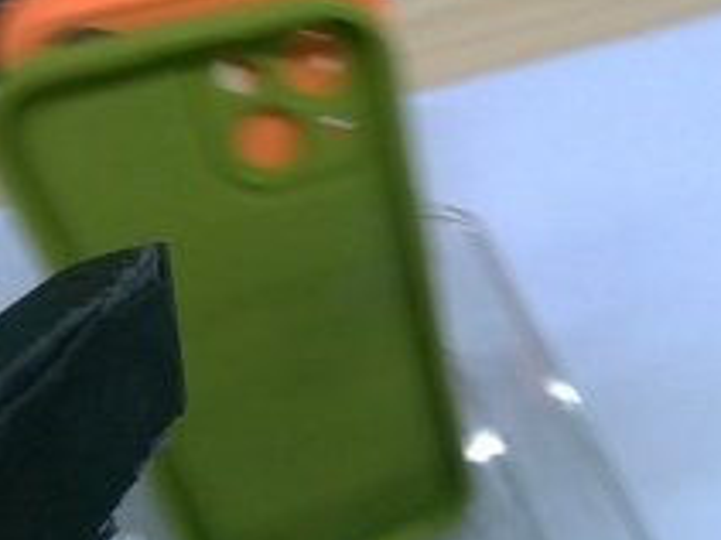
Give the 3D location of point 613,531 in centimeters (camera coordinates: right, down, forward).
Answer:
(7.6, 7.9, 21.9)

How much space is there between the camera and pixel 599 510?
0.222 meters

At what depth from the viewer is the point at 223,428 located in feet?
0.622

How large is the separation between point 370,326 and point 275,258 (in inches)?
1.23

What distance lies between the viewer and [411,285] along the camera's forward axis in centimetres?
18.0

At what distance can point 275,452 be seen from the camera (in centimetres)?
19.8

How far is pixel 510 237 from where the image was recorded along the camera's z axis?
280 millimetres

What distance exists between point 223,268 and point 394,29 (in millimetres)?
254

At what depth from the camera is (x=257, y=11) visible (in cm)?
14.0

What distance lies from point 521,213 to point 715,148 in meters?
0.093

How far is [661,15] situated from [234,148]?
31.2 cm

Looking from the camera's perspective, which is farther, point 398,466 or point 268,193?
point 398,466

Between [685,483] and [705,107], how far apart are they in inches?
6.74

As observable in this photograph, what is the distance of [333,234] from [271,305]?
2.2 cm

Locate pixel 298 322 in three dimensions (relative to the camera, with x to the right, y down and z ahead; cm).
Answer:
(-1.4, 1.2, 17.8)

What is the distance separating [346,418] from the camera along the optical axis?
0.198m

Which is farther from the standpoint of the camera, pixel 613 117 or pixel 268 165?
pixel 613 117

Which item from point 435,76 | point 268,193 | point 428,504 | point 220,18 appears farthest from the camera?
point 435,76

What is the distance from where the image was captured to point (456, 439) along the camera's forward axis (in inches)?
8.26

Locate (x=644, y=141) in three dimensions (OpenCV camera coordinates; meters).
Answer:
(0.121, -0.055, 0.301)

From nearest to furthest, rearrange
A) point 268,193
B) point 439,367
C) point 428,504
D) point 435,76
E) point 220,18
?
1. point 220,18
2. point 268,193
3. point 439,367
4. point 428,504
5. point 435,76

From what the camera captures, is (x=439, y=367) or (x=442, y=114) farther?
(x=442, y=114)

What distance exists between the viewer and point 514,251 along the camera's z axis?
276mm
